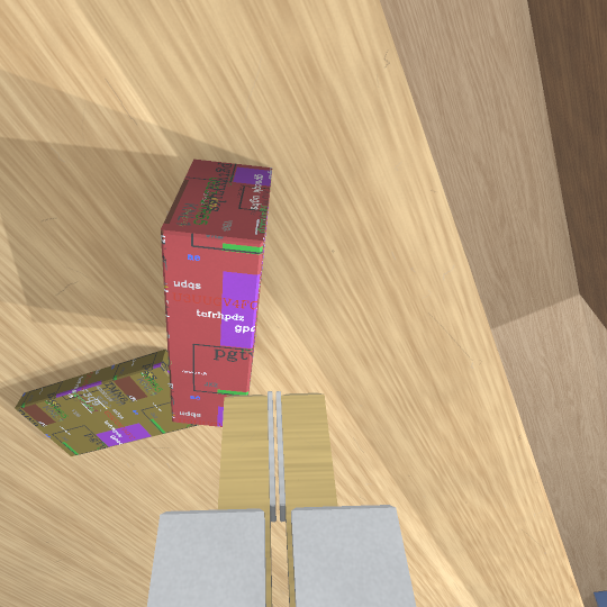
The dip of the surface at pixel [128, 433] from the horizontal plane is 0 deg.
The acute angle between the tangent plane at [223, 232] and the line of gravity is 2 deg.
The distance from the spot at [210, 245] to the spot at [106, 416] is 6 inches.
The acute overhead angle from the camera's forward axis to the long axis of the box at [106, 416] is 68 deg.
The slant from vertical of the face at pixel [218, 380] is 90 deg.
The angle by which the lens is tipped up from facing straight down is 39 deg.
